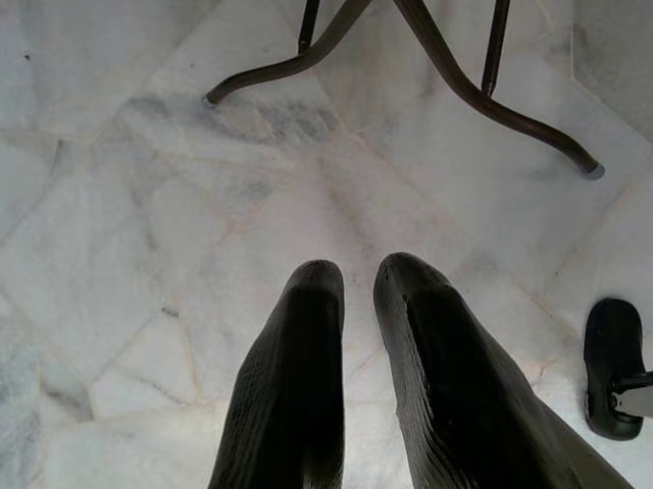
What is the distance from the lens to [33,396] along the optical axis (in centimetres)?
75.2

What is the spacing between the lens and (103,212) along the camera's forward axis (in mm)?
766

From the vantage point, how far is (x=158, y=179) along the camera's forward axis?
754mm

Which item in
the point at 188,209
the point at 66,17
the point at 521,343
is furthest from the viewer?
the point at 66,17

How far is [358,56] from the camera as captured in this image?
712 mm

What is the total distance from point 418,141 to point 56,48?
768 mm

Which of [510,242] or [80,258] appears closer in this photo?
[510,242]

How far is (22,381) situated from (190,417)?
0.334 m

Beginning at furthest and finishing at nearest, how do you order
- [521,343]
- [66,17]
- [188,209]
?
1. [66,17]
2. [188,209]
3. [521,343]

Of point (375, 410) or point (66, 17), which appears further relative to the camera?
point (66, 17)

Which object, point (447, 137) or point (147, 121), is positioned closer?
point (447, 137)

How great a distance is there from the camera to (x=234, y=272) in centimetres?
71.3

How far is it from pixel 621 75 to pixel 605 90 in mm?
34

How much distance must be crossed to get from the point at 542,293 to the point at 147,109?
0.765 metres

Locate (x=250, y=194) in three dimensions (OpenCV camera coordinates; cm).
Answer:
(-14.0, -9.2, 72.2)

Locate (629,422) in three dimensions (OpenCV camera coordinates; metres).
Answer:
(0.420, 0.247, 0.583)

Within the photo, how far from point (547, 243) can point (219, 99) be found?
23.21 inches

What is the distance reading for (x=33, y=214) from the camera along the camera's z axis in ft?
2.601

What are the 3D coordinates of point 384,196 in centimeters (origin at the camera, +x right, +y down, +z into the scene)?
(8.8, -8.4, 68.7)

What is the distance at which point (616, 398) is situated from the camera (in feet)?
1.898

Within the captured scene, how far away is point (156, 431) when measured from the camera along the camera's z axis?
0.711 meters

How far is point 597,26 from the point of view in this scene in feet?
2.185

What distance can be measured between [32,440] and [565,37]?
1157 millimetres
